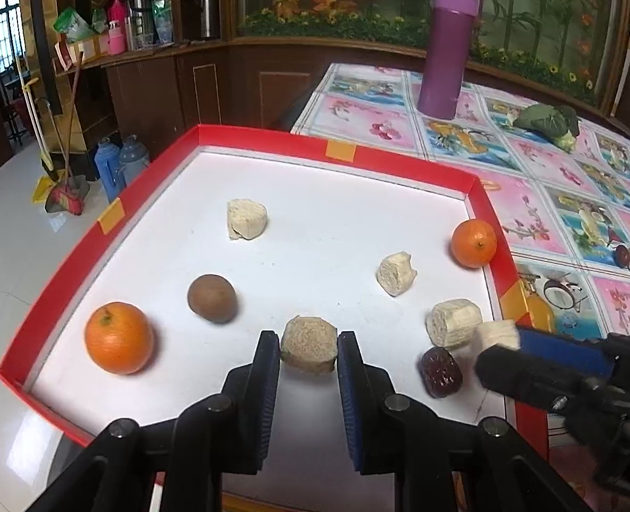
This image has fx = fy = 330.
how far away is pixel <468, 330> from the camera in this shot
Pixel <468, 330> sits about 14.9 centimetres away.
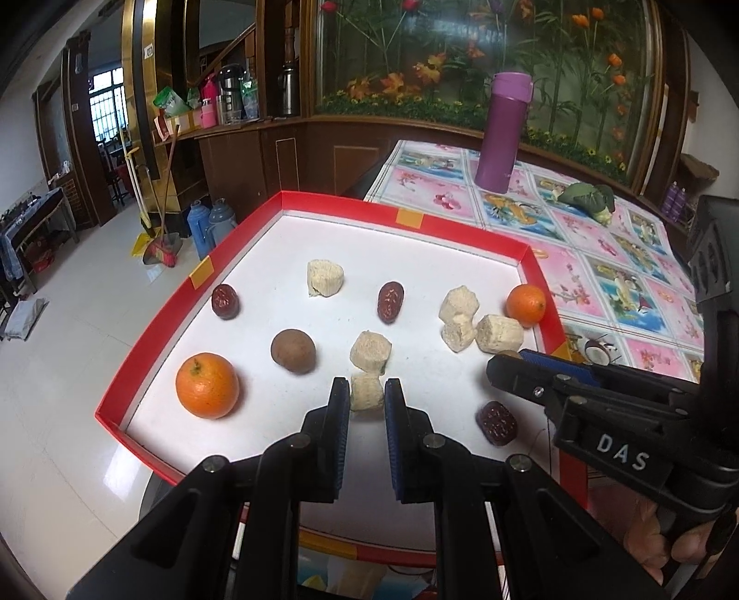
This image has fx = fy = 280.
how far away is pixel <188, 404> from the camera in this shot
Pixel <188, 404> sits about 11.0 centimetres away.
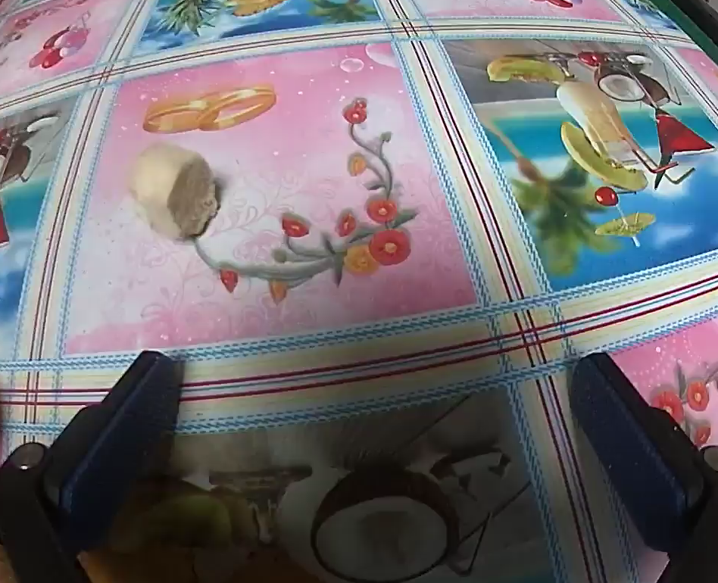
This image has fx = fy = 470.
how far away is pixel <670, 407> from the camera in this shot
Pixel <670, 407> sits about 10.4 centimetres away.
